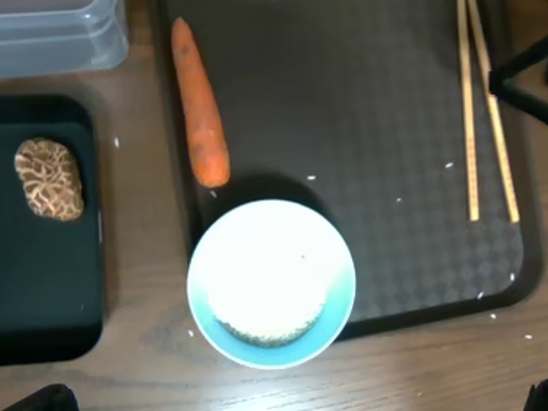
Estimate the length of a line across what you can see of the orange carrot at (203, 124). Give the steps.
Physical size ≈ 13.4 cm
Opposite edges: (186, 22), (214, 188)
Size in pixels = √((214 - 186)² + (188 - 22)²) = 168 px
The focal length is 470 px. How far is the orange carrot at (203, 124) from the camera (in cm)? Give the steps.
Depth = focal length · physical size / size in pixels = 470 · 13.4 / 168 = 37.5 cm
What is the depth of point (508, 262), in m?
0.415
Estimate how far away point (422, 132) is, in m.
0.406
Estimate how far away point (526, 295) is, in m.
0.401
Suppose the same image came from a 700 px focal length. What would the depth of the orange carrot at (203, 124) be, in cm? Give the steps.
Depth = focal length · physical size / size in pixels = 700 · 13.4 / 168 = 55.8 cm
